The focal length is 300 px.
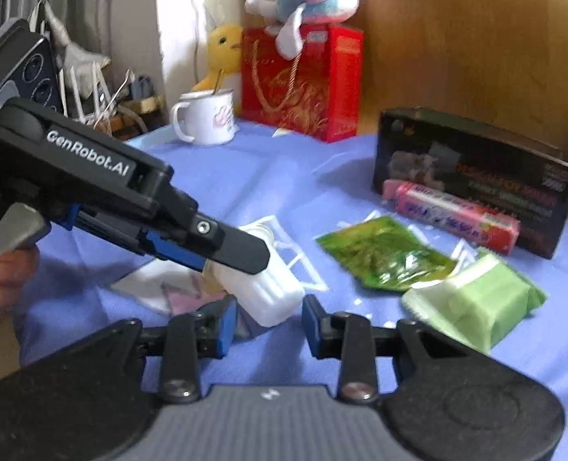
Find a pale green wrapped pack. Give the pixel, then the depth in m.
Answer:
(475, 301), 0.135 m

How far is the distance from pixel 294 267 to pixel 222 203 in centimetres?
11.3

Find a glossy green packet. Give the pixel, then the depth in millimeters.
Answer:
(386, 253), 193 millimeters

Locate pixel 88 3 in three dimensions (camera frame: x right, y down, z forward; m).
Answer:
(-0.717, -0.857, 0.706)

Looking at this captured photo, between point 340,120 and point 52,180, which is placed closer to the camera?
point 52,180

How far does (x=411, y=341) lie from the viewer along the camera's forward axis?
0.076 meters

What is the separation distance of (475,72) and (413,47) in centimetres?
11.3

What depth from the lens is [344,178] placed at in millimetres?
319

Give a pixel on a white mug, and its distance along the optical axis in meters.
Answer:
(206, 116), 0.430 meters

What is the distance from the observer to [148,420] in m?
0.043

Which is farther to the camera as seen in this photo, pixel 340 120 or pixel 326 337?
pixel 340 120

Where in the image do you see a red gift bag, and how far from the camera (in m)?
(301, 83), 0.443 m

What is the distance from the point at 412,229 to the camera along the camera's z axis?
0.764 feet

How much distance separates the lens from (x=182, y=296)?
17.4 centimetres

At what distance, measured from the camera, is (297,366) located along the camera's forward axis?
0.439 ft

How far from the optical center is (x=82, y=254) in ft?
0.690

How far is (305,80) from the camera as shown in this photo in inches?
17.18

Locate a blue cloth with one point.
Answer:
[315,180]

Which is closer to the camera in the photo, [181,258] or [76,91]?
[181,258]

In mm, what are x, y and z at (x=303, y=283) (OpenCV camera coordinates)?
(12, 32, 182)

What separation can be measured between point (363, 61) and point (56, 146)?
0.533m

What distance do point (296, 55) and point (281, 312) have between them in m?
0.394

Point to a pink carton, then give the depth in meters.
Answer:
[451, 212], 0.222 meters
